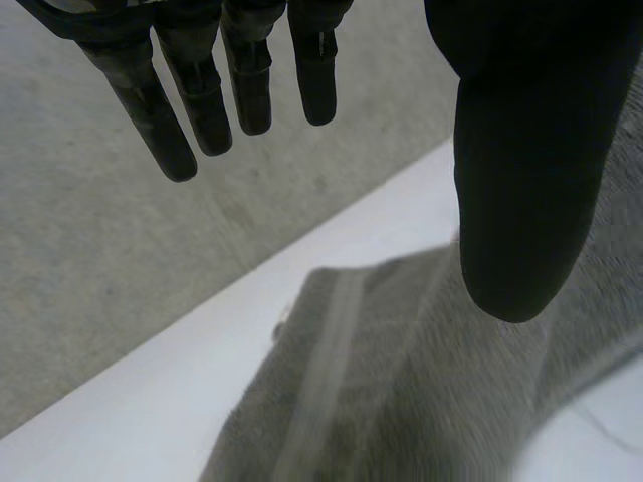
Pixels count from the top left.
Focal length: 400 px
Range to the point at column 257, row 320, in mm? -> 523 millimeters
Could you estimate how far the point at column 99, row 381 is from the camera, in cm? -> 57.7 centimeters
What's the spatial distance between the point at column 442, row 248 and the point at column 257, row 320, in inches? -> 10.0 inches
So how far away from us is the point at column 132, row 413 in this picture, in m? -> 0.457 meters
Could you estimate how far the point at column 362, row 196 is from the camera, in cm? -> 83.4 centimeters
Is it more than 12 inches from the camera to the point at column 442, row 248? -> Yes
